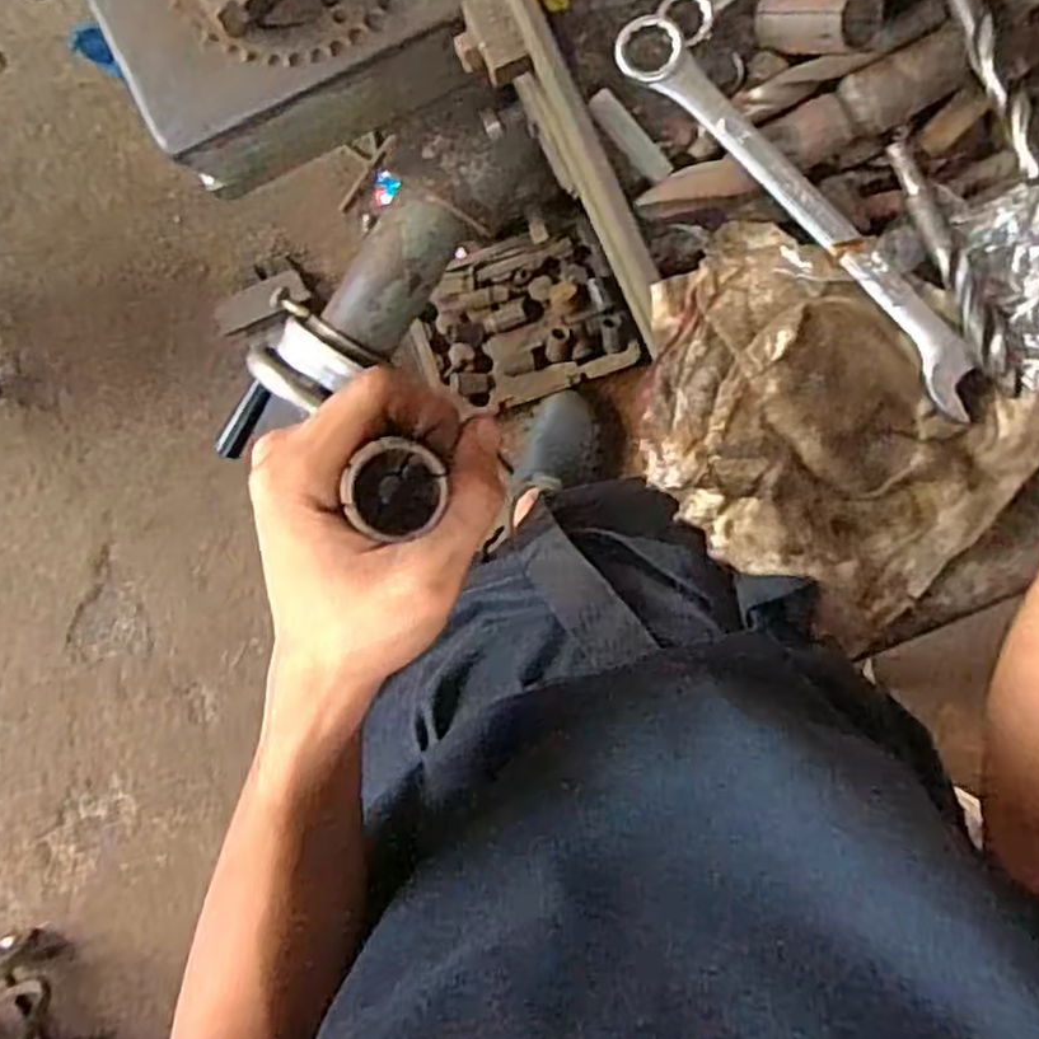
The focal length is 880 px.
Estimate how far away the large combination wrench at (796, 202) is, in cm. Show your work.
Edges: (623, 29), (969, 414)
Actual span across the view ≈ 25.2 cm
Apparent span = sqrt((969 - 623)^2 + (414 - 29)^2) = 518 px
Depth = focal length * actual span / apparent span = 880 * 25.2 / 518 = 42.8 cm
